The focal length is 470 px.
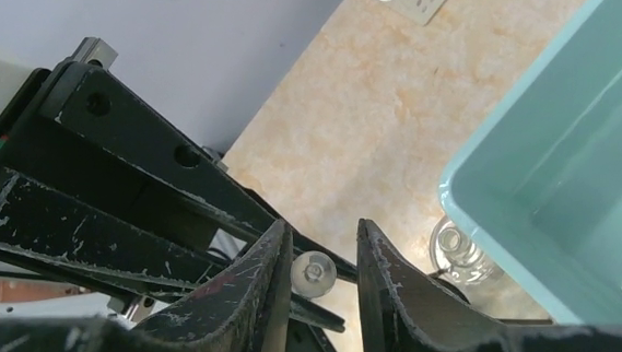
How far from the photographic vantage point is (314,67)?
0.69 metres

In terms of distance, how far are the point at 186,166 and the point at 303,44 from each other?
0.63 meters

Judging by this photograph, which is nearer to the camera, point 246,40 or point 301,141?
point 301,141

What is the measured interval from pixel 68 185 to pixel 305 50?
0.58 metres

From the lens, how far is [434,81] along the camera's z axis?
1.818ft

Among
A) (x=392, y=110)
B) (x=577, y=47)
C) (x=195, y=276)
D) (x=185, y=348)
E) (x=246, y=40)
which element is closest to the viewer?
(x=185, y=348)

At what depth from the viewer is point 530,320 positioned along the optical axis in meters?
0.42

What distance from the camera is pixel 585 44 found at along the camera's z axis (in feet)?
1.11

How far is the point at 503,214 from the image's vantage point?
0.40 metres

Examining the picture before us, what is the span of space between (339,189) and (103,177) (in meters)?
0.45

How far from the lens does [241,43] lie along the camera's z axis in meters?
0.71

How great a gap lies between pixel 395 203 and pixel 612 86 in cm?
25.1

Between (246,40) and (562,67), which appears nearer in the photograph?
(562,67)

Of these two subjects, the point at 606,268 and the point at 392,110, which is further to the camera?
the point at 392,110

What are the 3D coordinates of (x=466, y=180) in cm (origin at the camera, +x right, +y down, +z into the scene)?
(12.2, 0.4, 36.3)

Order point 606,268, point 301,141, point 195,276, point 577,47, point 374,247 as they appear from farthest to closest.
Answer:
1. point 301,141
2. point 606,268
3. point 577,47
4. point 195,276
5. point 374,247

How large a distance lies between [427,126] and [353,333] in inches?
9.97

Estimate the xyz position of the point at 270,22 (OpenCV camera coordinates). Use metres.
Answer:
(-0.060, -0.233, 0.715)

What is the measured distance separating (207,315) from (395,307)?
1.24 inches

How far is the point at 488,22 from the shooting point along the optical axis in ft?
1.73

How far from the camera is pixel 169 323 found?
0.07m

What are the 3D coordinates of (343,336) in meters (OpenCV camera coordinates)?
(0.039, 0.184, 0.546)

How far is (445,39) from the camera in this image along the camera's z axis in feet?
1.83
